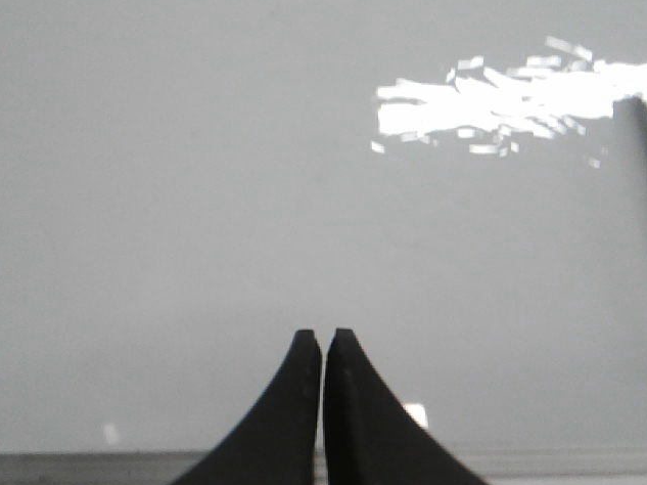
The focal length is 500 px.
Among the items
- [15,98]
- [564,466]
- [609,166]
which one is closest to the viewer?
[564,466]

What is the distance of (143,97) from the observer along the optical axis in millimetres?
246

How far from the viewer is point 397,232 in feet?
0.735

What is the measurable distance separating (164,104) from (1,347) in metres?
0.129

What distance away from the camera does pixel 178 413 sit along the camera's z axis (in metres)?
0.210

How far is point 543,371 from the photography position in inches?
8.13

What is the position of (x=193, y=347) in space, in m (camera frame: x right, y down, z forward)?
(-0.055, 0.044, 0.216)

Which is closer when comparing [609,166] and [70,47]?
[609,166]

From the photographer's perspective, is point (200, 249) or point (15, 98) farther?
point (15, 98)

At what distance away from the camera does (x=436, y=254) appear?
221 mm

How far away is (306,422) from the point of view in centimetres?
7.7

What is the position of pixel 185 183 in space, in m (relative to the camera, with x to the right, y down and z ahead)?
(-0.064, -0.028, 0.235)

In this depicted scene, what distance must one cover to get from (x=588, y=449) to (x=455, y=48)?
184 millimetres

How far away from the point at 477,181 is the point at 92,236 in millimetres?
177

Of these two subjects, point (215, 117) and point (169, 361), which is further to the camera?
point (215, 117)

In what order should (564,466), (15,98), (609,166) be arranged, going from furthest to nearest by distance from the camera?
(15,98), (609,166), (564,466)

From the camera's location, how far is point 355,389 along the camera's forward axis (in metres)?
0.087

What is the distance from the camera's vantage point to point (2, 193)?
9.36 inches

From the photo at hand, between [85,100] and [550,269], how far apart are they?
9.08 inches

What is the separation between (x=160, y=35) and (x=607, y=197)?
0.226 m

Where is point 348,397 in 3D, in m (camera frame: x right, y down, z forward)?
(0.004, 0.026, 0.085)

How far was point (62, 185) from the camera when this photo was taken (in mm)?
237

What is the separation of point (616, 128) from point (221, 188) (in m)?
0.183
